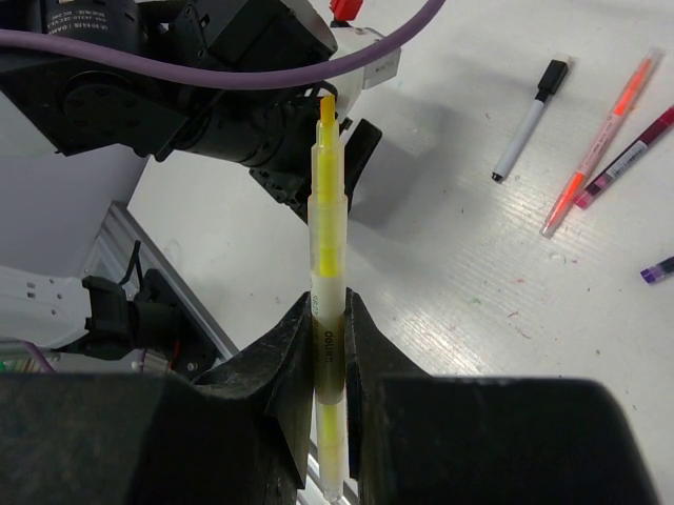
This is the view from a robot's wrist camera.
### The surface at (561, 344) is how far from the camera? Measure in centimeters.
30.8 cm

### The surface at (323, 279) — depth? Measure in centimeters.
11.4 cm

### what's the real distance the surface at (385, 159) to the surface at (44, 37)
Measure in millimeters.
296 mm

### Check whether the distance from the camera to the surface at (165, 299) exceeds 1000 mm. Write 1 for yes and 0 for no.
0

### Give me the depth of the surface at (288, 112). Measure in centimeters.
30.3 cm

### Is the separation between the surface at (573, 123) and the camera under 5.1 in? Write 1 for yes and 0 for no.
0

